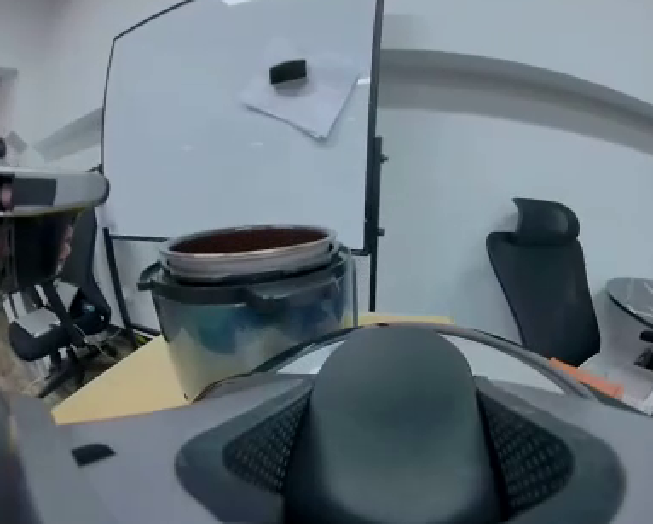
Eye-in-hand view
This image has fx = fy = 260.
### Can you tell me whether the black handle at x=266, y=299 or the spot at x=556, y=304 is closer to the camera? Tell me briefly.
The black handle at x=266, y=299, I think.

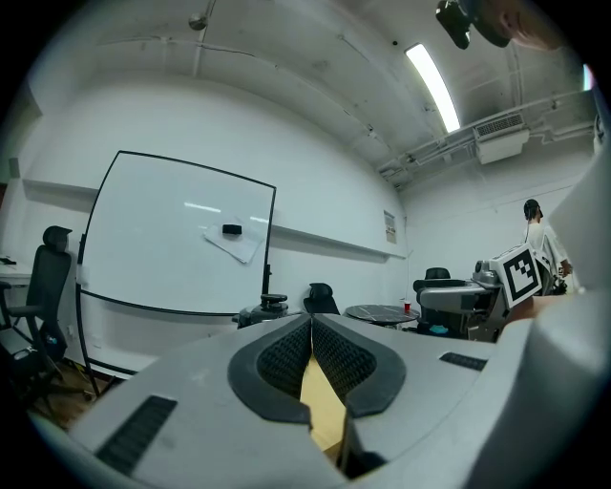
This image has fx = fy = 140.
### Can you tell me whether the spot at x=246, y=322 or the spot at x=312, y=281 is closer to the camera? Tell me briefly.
The spot at x=246, y=322, I think.

